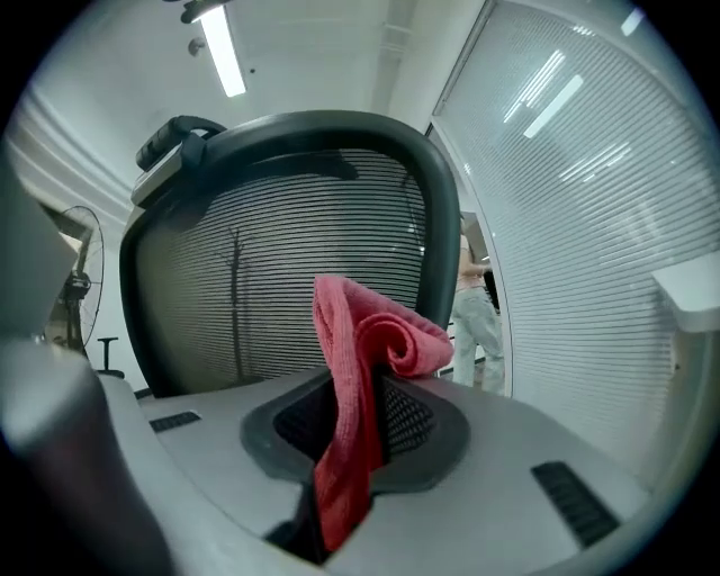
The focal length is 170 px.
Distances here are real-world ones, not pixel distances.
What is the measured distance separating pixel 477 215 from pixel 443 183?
3.535 ft

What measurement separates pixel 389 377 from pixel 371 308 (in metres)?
0.041

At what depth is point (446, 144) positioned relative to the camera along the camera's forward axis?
995mm

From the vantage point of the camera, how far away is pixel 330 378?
0.083 metres

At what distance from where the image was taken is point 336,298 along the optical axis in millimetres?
97

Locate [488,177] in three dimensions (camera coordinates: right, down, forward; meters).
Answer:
(0.739, -0.620, 0.745)

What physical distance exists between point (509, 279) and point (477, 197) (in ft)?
1.762

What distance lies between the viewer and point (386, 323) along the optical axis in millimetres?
95

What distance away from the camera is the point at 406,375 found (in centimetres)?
8.2

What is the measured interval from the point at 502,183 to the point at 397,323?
43.12 inches

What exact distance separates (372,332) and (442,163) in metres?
0.143

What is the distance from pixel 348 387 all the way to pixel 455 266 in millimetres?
117

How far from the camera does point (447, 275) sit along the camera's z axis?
12.7 centimetres

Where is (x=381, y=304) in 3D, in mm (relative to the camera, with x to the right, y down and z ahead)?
(13, 13, 106)

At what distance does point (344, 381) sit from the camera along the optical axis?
80 millimetres

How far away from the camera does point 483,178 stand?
2.582 feet

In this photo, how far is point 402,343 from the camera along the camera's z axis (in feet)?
0.307

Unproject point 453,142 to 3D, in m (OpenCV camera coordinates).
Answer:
(0.675, -1.030, 0.923)
